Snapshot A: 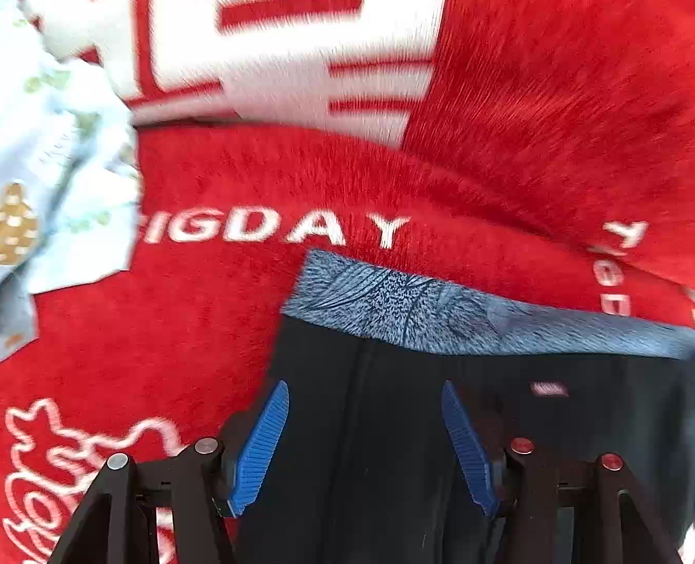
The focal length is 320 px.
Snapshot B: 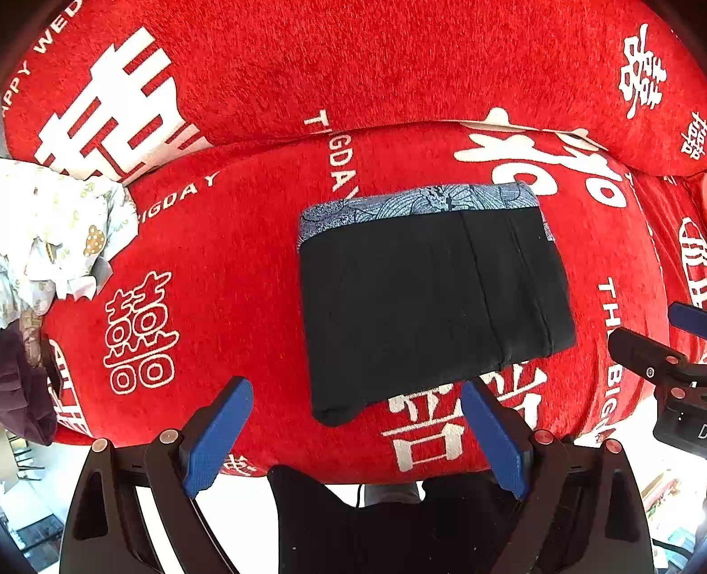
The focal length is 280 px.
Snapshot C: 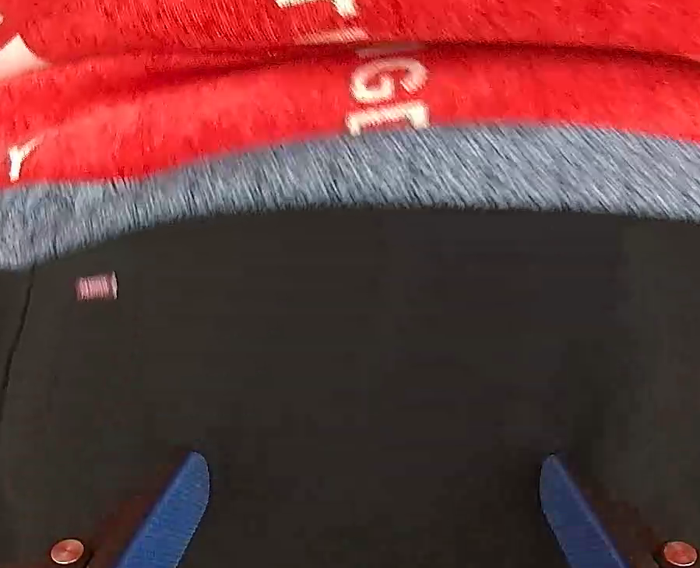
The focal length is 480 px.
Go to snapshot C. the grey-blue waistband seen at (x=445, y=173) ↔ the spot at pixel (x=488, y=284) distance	4.3 cm
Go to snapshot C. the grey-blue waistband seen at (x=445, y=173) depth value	16.1 cm
